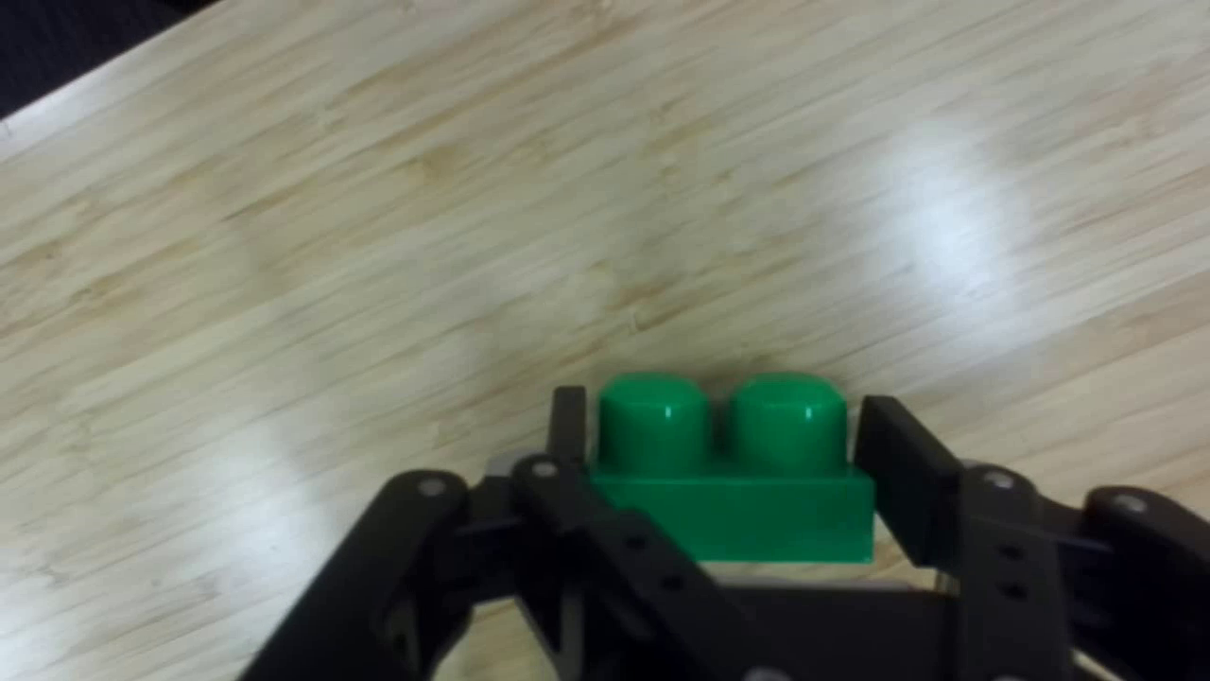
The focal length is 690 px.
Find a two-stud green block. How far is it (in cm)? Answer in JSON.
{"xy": [762, 497], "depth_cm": 15.1}
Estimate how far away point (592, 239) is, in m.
0.180
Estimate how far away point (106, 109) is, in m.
0.171
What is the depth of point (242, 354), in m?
0.187
